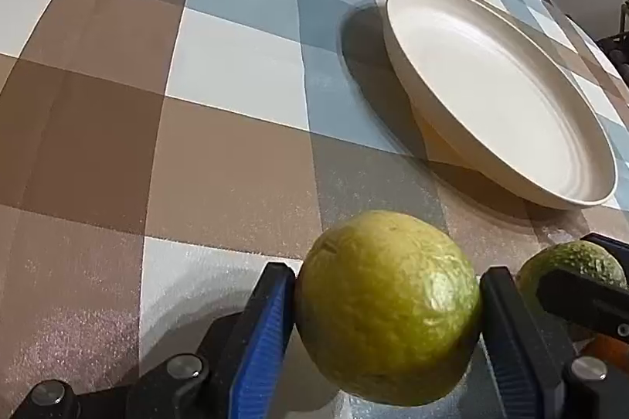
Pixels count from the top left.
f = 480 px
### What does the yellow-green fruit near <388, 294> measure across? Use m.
Around 0.046 m

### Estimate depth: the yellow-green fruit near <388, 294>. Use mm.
Around 101 mm

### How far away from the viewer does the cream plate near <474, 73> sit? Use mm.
Around 335 mm

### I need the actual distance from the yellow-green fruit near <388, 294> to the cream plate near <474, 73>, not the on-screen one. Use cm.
Around 25.7 cm

